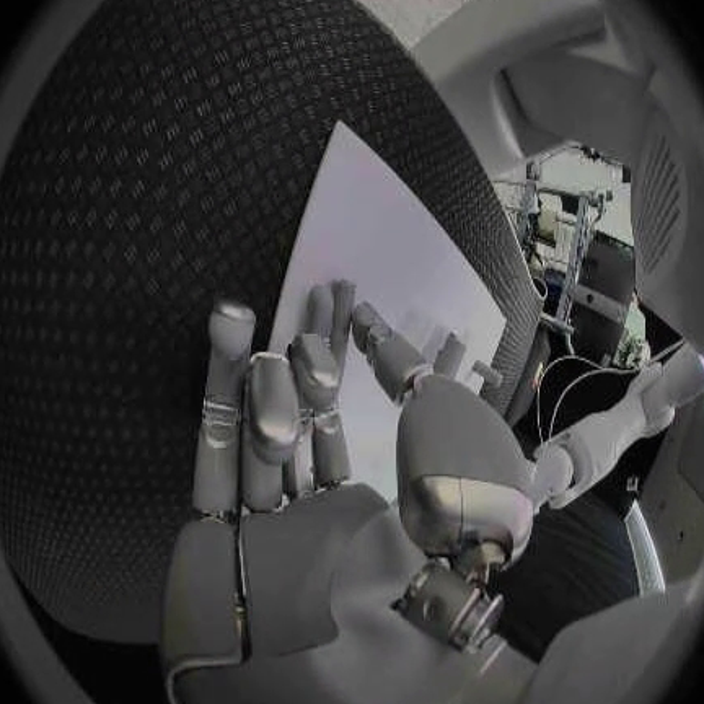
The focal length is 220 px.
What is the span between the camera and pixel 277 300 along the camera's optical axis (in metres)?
0.123

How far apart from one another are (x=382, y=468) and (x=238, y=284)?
0.212 m

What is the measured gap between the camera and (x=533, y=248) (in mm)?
987

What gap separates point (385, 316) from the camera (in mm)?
167

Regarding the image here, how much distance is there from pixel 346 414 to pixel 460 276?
0.162 m

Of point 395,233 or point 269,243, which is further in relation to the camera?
point 395,233

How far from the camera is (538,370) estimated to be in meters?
1.285

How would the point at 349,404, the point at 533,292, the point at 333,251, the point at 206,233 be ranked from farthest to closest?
the point at 533,292 → the point at 349,404 → the point at 333,251 → the point at 206,233

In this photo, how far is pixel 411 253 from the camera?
0.162m

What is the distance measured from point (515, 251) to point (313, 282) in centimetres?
36.3

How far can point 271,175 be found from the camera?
3.85 inches

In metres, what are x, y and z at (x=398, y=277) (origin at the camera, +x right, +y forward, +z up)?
(0.035, 0.162, 0.046)

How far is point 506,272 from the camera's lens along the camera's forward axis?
11.45 inches

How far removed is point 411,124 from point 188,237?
16.0 centimetres

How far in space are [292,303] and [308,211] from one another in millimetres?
43

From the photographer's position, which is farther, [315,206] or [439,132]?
[439,132]

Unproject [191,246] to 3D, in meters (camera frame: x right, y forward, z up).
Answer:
(-0.081, 0.088, 0.043)

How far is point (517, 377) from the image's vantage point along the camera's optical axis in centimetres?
57.5

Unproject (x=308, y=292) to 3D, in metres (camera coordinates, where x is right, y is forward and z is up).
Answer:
(-0.026, 0.127, 0.028)

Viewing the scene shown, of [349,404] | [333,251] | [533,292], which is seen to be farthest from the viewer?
[533,292]

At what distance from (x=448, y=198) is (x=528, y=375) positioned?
4.964 feet

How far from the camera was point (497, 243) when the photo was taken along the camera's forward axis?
248mm

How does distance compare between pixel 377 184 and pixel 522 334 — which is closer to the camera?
pixel 377 184
